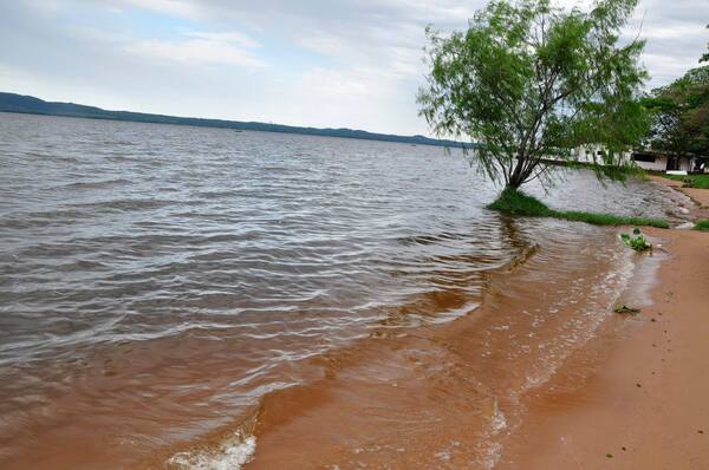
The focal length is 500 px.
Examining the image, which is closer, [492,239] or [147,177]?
[492,239]

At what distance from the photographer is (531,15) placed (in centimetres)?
2555

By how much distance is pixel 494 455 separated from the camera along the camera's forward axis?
5.21 meters

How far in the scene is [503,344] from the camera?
8.55 metres

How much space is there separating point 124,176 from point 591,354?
26.5 metres

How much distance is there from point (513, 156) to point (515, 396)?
22705 mm

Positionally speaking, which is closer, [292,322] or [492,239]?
[292,322]

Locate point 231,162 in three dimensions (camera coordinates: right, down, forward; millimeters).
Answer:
(-12685, -7466, 51750)

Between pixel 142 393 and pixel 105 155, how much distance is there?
40231 millimetres

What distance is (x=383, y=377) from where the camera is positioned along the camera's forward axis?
7.20 metres

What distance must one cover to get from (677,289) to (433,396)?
8.95 m

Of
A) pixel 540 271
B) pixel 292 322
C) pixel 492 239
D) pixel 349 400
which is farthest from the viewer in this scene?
pixel 492 239

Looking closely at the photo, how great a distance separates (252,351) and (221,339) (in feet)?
2.26

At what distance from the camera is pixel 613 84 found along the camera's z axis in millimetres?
24797

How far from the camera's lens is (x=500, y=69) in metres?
24.9

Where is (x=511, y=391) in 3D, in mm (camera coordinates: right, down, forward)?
(2104, 2104, 6770)

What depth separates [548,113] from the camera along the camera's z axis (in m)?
25.8

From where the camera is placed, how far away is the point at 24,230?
13.6m

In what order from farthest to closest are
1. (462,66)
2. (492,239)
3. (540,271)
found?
(462,66), (492,239), (540,271)

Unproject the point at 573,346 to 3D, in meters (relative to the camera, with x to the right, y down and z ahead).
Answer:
(3.71, 1.89, 8.52)

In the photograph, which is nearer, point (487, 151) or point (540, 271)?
point (540, 271)

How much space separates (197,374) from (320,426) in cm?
217

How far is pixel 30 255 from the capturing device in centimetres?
1153
